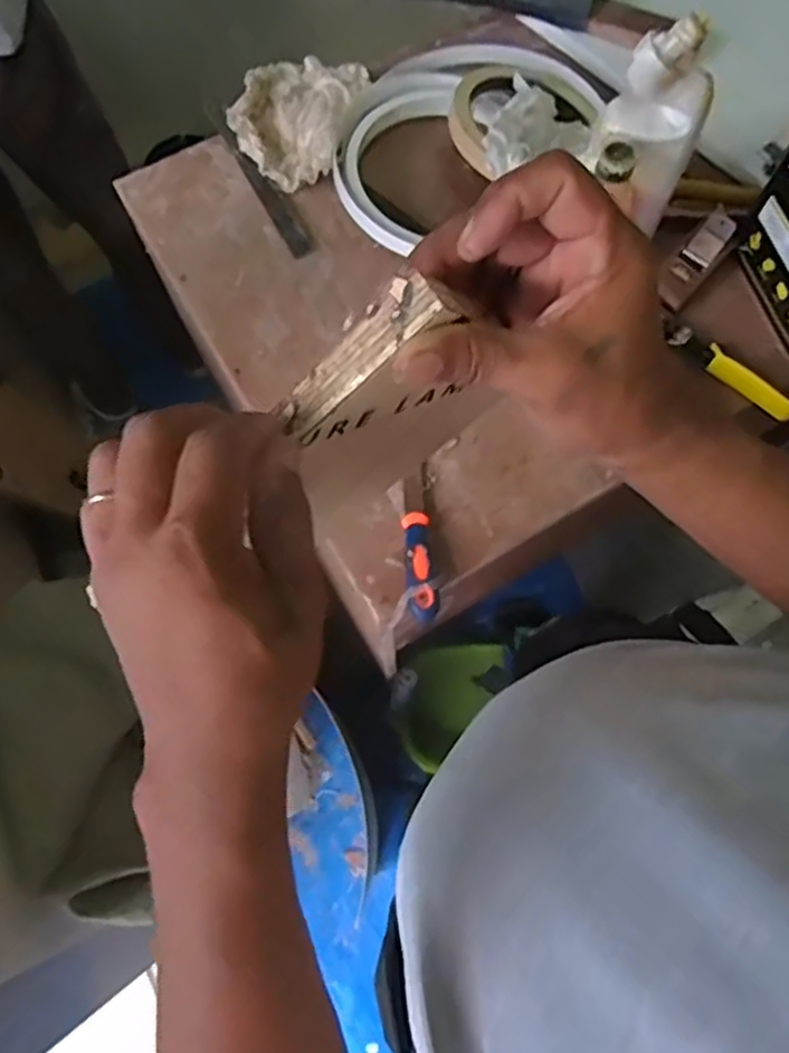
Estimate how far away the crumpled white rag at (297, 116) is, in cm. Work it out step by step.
Edge pixels: (344, 63), (286, 193)
Physical span ≈ 16.6 cm
Span in pixels = √((344 − 286)² + (193 − 63)²) = 142 px
Focal length ≈ 730 px
Distance from the camera = focal length × physical span ÷ span in pixels = 730 × 16.6 ÷ 142 = 85.3 cm
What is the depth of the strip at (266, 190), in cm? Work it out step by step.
Edge pixels: (217, 106), (308, 254)
Physical span ≈ 20.1 cm
Span in pixels = √((308 − 217)² + (254 − 106)²) = 174 px
Distance from the camera = focal length × physical span ÷ span in pixels = 730 × 20.1 ÷ 174 = 84.3 cm
